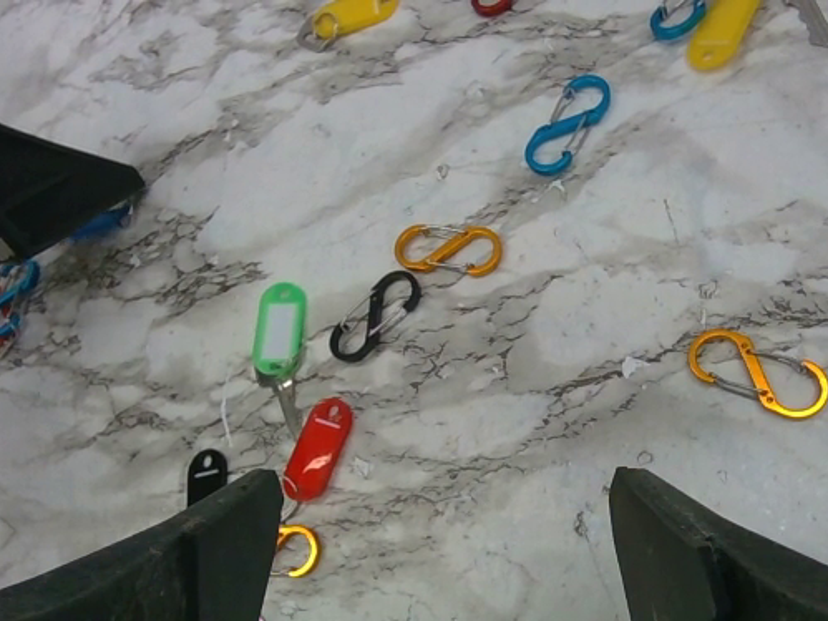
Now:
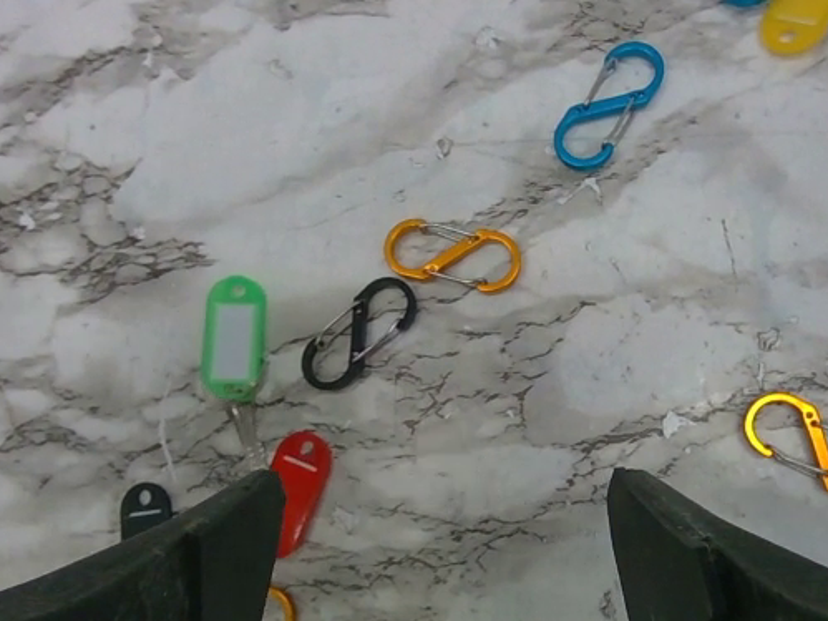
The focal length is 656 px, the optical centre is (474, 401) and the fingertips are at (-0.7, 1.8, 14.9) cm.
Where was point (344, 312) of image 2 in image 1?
[363, 300]
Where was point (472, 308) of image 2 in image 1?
[464, 289]
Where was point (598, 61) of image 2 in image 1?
[559, 93]
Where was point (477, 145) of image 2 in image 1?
[467, 167]
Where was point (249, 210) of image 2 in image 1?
[296, 234]
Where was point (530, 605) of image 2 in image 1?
[513, 529]
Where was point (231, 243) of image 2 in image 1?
[281, 260]
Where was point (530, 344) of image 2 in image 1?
[510, 313]
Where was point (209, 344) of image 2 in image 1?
[260, 336]
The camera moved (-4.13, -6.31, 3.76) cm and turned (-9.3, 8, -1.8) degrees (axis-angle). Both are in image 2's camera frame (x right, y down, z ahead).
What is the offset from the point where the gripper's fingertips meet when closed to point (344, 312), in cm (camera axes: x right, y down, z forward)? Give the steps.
Match in image 1: (363, 300)
Lens distortion: small
Corrected for the turn = (363, 300) rotated by (9.3, -8, 1.8) degrees = (264, 176)
Parallax in y = 176 − 312 = -136 px
Pixels from centre = 176 − 401 = -225 px
Depth = (focal length × move down − pixels from centre × move ahead) / parallax = (656 × (-6.31) − (-225) × 3.76) / (-136) = (-4139.36 − (-846)) / (-136) = -3293.36 / (-136) = 24.2 cm
Right of the camera = (x − centre x) × depth / focal length = (344 − 474) × 24.2 / 656 = -4.8 cm
Down from the camera = (y − centre y) × depth / focal length = (312 − 401) × 24.2 / 656 = -3.3 cm
From the fingertips = (right, down, depth) − fingertips = (-4.8, -3.3, 24.2) − (-0.7, 1.8, 14.9) = (-4.1, -5.1, 9.3) cm
Would the fingertips close on that exact spot? no
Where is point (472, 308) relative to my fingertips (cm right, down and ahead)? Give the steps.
Match in image 1: (464, 289)
Lens distortion: small
Corrected for the turn = (464, 289) rotated by (9.3, -8, 1.8) degrees = (374, 171)
Parallax in y = 171 − 308 = -137 px
Pixels from centre = 171 − 401 = -230 px
Depth = (focal length × move down − pixels from centre × move ahead) / parallax = (656 × (-6.31) − (-230) × 3.76) / (-137) = (-4139.36 − (-864.8)) / (-137) = -3274.56 / (-137) = 23.9 cm
Right of the camera = (x − centre x) × depth / focal length = (472 − 474) × 23.9 / 656 = -0.1 cm
Down from the camera = (y − centre y) × depth / focal length = (308 − 401) × 23.9 / 656 = -3.4 cm
From the fingertips = (right, down, depth) − fingertips = (-0.1, -3.4, 23.9) − (-0.7, 1.8, 14.9) = (0.6, -5.2, 9.0) cm
Would the fingertips close on that exact spot? no
